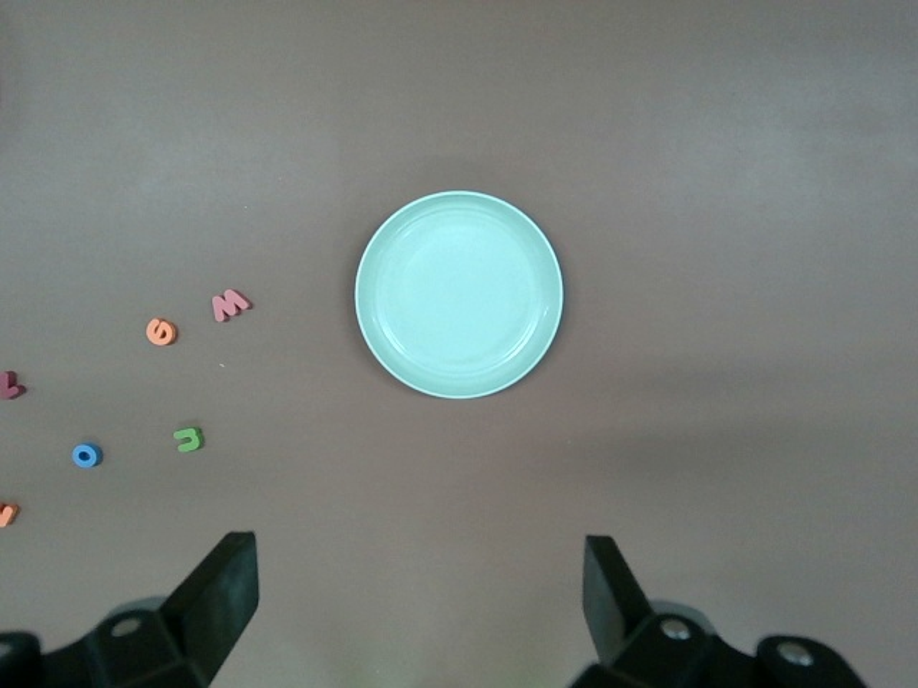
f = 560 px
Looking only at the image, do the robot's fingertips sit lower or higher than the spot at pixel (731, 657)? higher
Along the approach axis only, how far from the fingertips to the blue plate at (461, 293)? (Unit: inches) 15.7
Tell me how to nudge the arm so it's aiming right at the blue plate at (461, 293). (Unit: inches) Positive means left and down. -0.5, -2.6
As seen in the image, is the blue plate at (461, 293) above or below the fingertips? above
